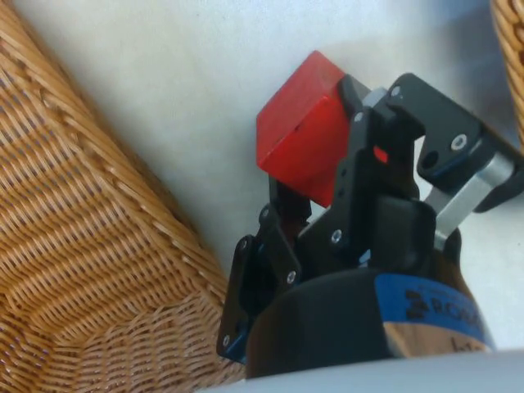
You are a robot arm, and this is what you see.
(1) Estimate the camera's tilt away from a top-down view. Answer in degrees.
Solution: 37°
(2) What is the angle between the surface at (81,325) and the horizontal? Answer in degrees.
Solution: 6°
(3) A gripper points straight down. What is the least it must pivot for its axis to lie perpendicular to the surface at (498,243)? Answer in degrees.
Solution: 0°
